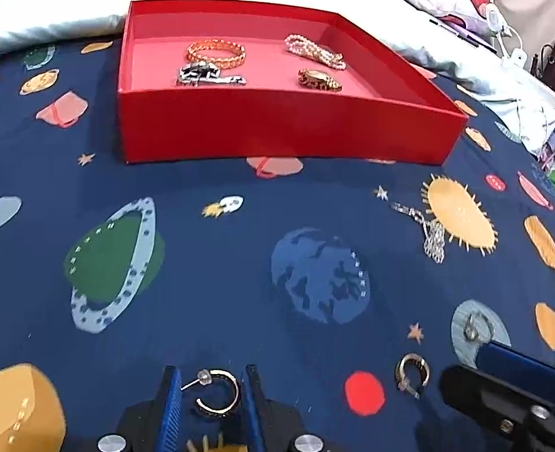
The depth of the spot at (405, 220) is 217 mm.
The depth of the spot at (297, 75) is 328 mm.
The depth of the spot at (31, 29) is 282 mm.
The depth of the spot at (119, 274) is 149 mm.
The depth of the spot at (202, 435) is 113 mm.
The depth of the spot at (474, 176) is 283 mm.
